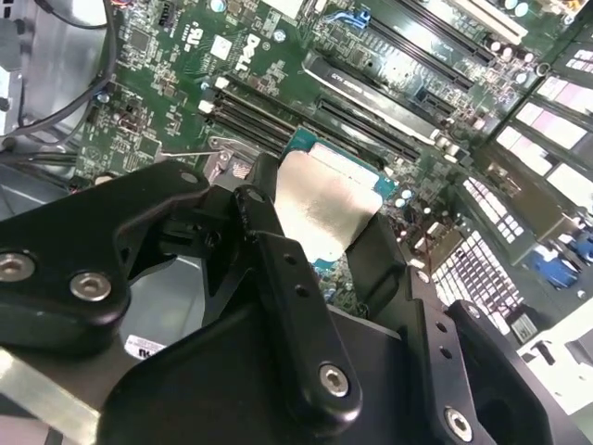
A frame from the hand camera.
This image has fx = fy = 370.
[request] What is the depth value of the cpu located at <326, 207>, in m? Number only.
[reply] 0.144
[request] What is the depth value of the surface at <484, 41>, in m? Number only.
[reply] 0.251
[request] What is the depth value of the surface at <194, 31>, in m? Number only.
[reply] 0.253
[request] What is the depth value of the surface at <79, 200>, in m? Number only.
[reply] 0.076
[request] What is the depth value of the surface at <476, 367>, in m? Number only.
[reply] 0.100
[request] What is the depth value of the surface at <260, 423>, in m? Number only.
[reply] 0.058
